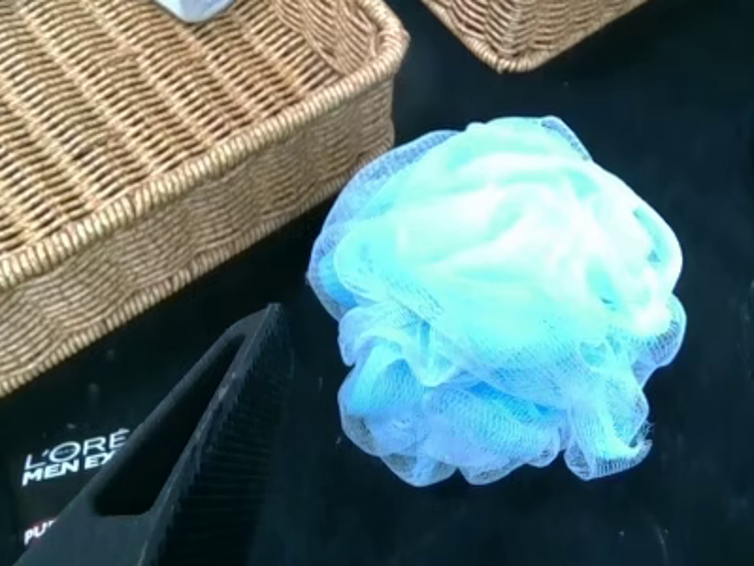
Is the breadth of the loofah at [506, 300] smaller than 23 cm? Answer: Yes.
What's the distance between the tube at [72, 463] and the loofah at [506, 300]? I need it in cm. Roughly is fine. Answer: I'd say 18 cm.
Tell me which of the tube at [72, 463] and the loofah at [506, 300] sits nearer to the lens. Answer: Should be the loofah.
